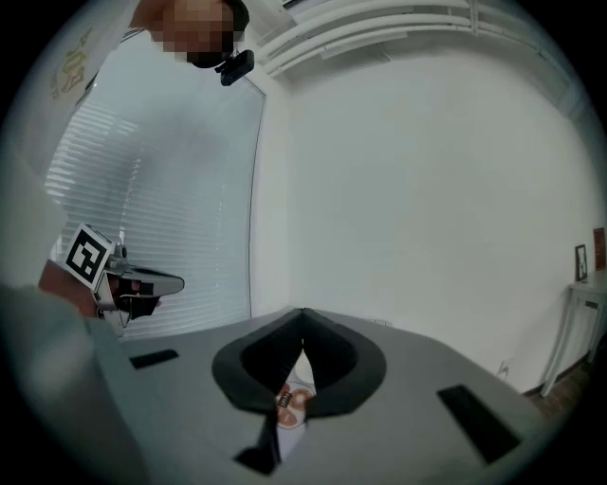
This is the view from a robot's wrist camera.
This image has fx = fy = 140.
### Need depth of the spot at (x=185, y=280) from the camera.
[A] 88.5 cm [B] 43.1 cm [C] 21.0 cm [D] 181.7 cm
B

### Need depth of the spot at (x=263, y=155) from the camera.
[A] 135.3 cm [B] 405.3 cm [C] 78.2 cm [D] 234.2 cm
C

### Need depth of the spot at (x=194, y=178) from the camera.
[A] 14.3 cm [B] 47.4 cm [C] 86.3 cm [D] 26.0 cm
B

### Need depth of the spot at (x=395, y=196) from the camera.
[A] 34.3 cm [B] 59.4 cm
B

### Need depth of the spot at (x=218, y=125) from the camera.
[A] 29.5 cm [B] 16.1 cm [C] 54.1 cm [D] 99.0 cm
C

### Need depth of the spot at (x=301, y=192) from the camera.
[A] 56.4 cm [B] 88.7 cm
B

